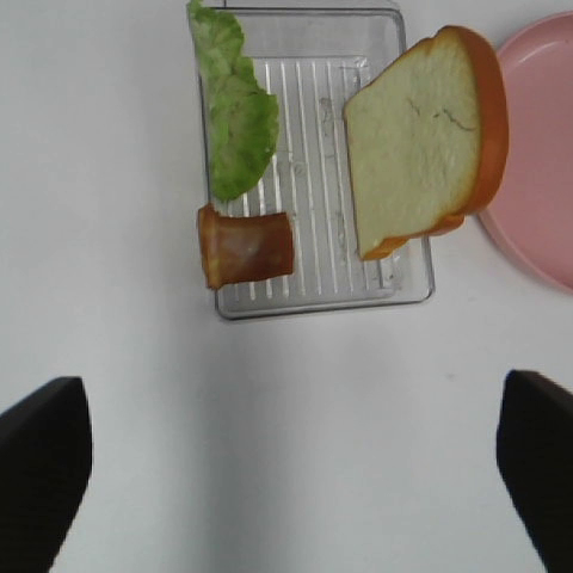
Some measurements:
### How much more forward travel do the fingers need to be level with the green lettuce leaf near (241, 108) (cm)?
29.3 centimetres

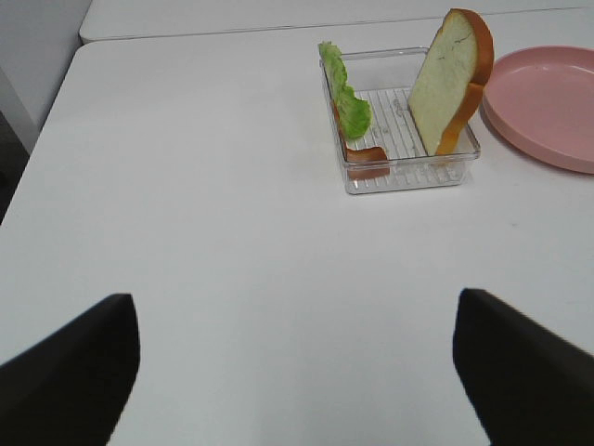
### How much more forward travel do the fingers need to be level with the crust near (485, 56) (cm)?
32.5 centimetres

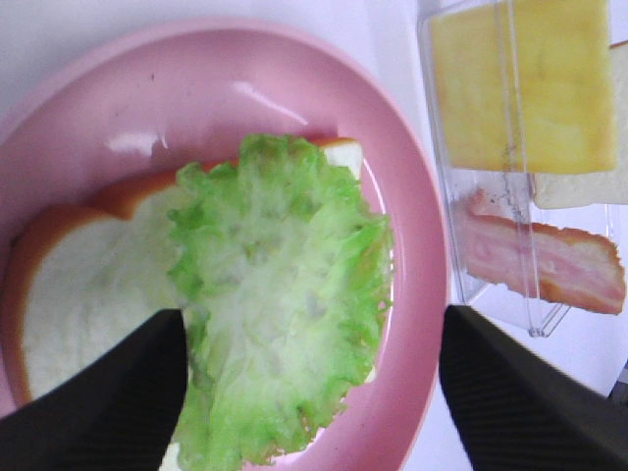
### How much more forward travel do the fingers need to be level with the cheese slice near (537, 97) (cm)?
12.2 centimetres

